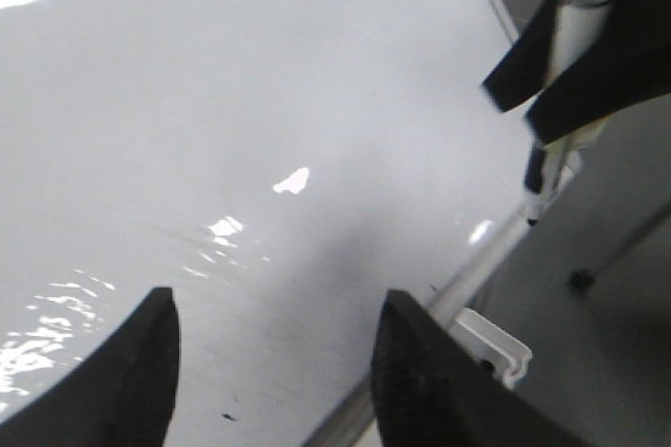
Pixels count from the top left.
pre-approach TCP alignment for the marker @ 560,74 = right 10.5 centimetres, up 2.3 centimetres
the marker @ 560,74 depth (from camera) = 22.3 centimetres
